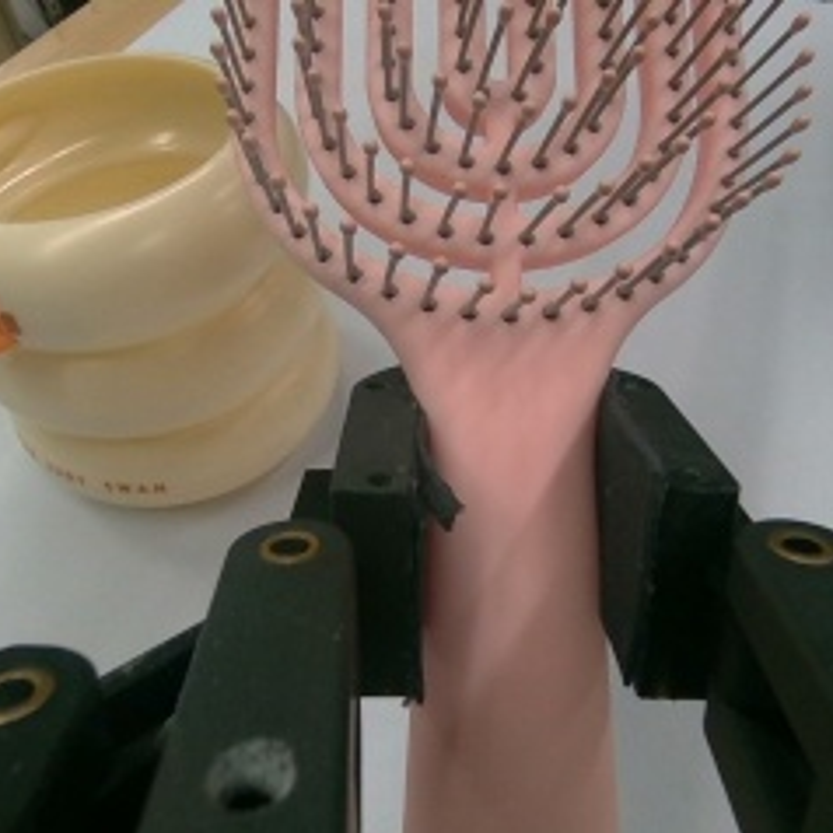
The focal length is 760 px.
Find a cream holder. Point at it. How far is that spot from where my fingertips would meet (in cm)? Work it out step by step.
Where the fingertips would meet: pixel (491, 434), depth ≈ 11.2 cm
Cream holder: pixel (141, 330), depth ≈ 17.6 cm
Forward = object depth - fingertip depth = 17.6 - 11.2 = 6.4 cm
Right of the fingertips ≈ -7.5 cm
Down from the fingertips ≈ -2.3 cm
Straight-line distance = √(forward² + right² + down²) = √(6.4² + (-7.5)² + (-2.3)²) = 10.1 cm
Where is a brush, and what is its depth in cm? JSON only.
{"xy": [467, 152], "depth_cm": 8.6}
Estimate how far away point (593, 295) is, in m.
0.089
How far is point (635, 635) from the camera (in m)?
0.080
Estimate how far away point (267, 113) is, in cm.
9.4
